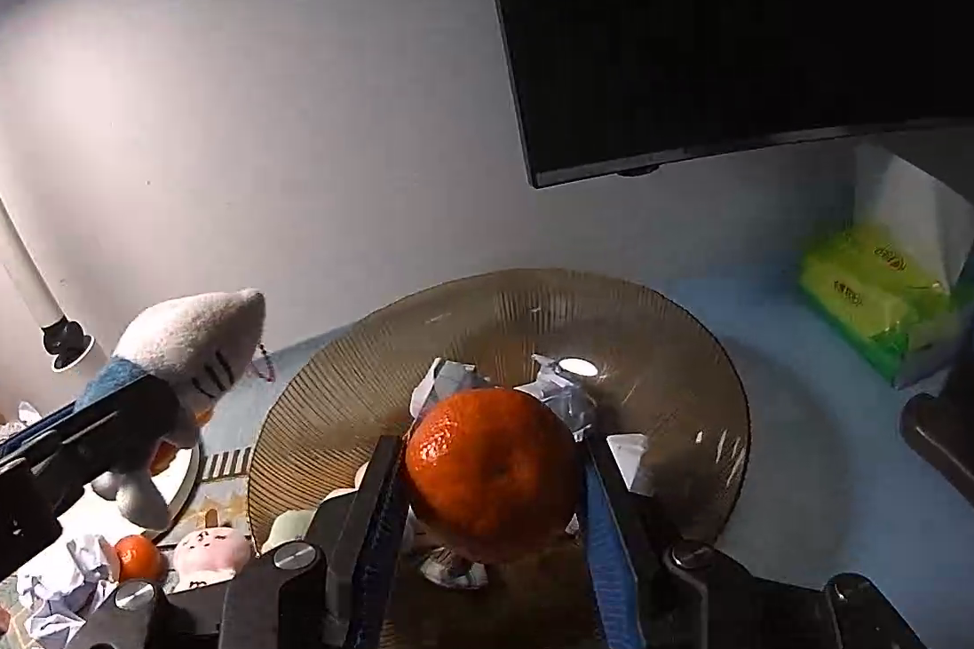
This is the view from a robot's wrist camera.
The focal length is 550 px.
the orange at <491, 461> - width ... 3 cm
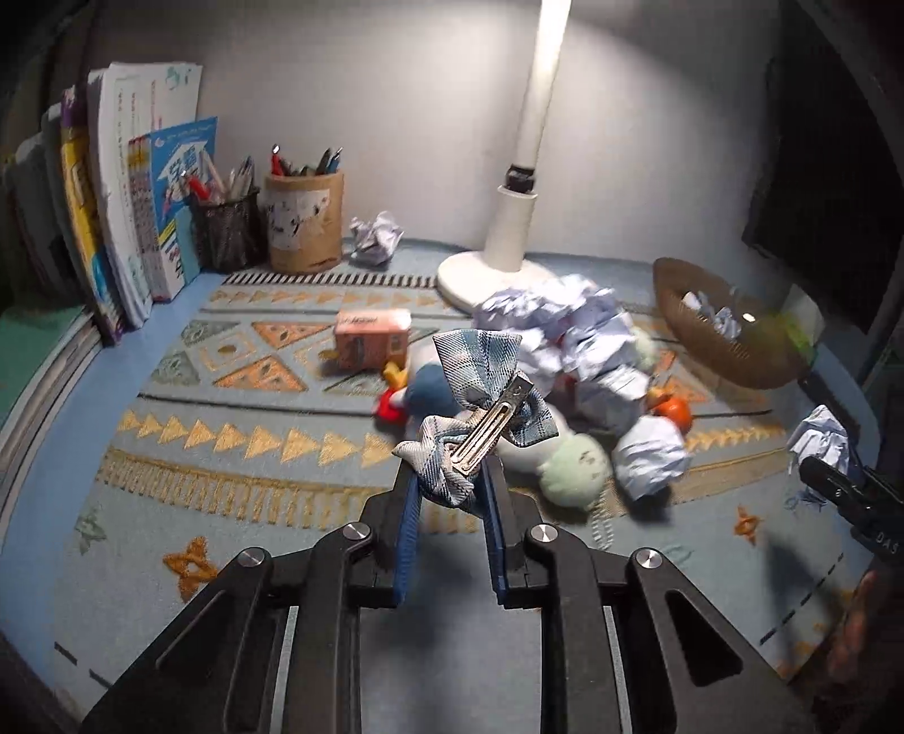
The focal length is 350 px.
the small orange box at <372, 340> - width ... 6 cm
